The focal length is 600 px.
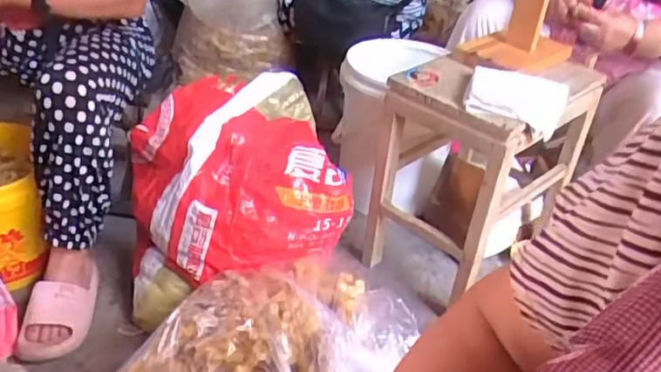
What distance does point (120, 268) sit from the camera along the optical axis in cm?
128.9

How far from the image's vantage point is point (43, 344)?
1048mm

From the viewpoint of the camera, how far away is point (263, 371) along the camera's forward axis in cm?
85.9

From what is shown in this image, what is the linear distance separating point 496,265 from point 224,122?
668 millimetres

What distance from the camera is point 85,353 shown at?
3.518 feet

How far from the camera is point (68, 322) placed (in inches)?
42.63

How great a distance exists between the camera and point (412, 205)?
144.3 cm

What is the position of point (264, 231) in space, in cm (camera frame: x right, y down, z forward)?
(-11.4, 8.0, 104.9)

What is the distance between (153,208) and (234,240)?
0.561 feet

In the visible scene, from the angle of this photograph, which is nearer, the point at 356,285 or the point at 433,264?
the point at 356,285

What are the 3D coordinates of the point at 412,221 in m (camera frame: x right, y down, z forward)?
(0.157, 0.067, 1.149)

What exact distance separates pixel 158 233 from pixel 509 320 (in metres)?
0.797

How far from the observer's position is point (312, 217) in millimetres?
1039

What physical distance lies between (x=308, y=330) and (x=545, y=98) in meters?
0.548

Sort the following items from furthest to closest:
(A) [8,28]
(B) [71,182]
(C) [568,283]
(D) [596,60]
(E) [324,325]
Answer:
1. (D) [596,60]
2. (A) [8,28]
3. (B) [71,182]
4. (E) [324,325]
5. (C) [568,283]

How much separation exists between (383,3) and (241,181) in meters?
0.681

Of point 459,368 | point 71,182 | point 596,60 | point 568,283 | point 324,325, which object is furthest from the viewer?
point 596,60

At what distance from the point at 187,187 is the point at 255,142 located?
142 millimetres

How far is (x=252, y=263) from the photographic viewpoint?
1.029 metres

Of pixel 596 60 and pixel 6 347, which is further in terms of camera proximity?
pixel 596 60

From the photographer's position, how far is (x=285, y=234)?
106.0cm

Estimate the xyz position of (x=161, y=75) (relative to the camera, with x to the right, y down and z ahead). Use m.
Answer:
(-0.367, -0.240, 1.314)

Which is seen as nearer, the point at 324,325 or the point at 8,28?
the point at 324,325
